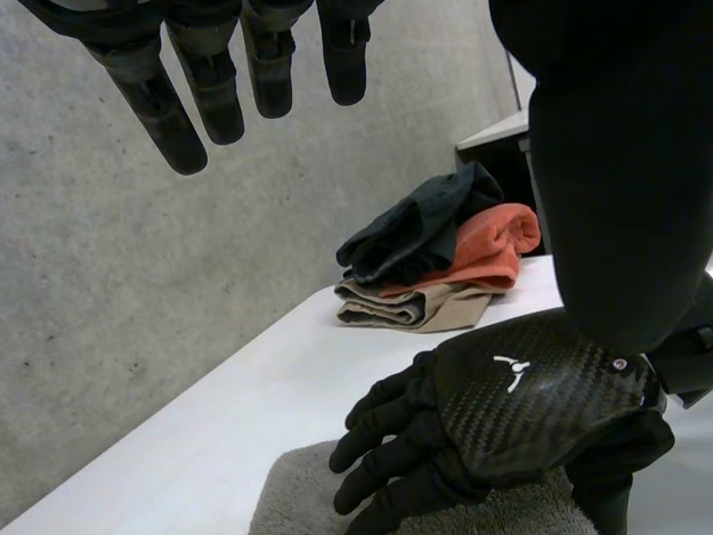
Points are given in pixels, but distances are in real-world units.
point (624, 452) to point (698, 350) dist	5 cm
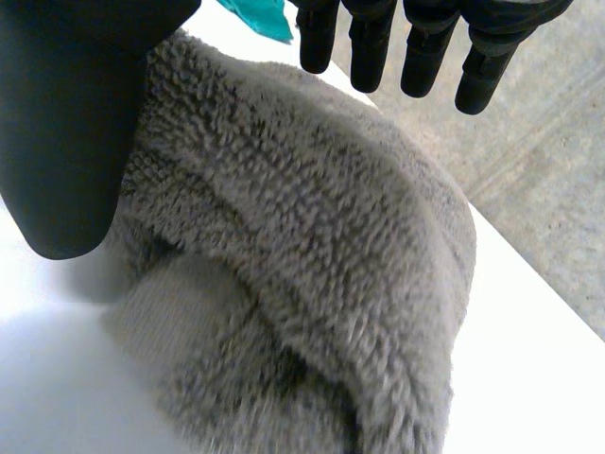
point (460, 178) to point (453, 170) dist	2 cm
